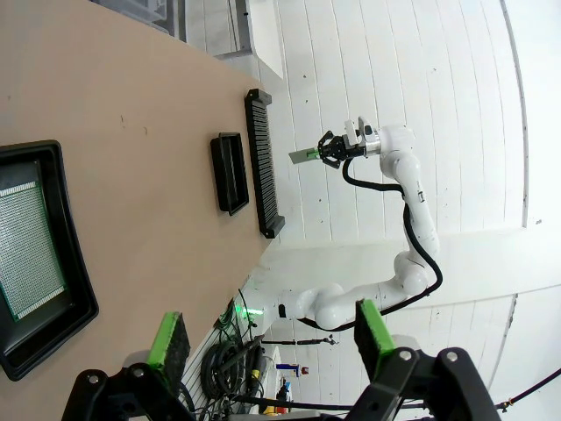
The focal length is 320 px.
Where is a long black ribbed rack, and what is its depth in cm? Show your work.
Position in the image: (258, 100)
Edges: (256, 88), (272, 237)
Size in pixels = √((272 − 256)² + (237 − 88)²) = 150 px
Actual size ≈ 47.9 cm
Distance = focal length × actual size / size in pixels = 320 × 47.9 / 150 = 102.2 cm
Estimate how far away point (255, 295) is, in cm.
118.7
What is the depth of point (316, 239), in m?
2.219
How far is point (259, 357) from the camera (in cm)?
124.6
